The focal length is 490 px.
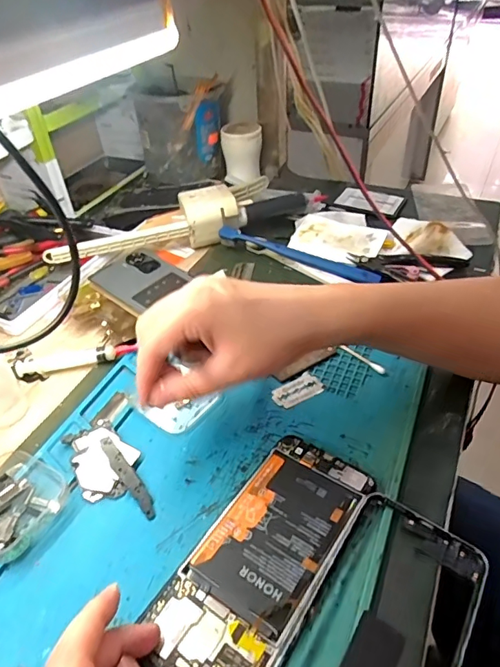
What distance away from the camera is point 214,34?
0.661 m

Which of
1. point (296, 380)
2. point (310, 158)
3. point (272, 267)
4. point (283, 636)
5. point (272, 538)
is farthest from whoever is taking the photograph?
point (310, 158)

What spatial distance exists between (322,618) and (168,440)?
0.524ft

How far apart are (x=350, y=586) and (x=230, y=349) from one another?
0.154 meters

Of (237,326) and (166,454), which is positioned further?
(166,454)

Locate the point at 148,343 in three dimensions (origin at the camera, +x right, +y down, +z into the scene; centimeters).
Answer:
(-6.5, 0.6, 31.4)

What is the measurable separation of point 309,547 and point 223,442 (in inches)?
4.03

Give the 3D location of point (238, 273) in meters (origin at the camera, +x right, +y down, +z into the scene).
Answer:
(-0.013, -0.065, 0.530)

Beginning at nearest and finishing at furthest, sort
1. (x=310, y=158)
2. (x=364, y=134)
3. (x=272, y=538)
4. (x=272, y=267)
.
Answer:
(x=272, y=538) < (x=272, y=267) < (x=310, y=158) < (x=364, y=134)

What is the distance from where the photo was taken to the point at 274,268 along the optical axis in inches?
21.13

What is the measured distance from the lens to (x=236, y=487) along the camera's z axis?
0.333 metres

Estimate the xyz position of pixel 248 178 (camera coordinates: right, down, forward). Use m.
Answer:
(-0.002, -0.215, 0.671)

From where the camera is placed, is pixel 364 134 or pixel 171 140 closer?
pixel 171 140

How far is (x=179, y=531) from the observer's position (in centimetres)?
31.0

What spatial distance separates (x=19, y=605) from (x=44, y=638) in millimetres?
25

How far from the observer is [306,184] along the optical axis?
703 millimetres

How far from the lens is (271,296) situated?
12.19 inches

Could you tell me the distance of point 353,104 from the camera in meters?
1.212

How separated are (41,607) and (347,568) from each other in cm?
17.8

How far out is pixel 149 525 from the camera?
12.39 inches

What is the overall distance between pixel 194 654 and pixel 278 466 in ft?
0.395

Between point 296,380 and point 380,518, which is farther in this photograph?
point 296,380

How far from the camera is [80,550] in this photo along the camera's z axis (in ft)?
0.999
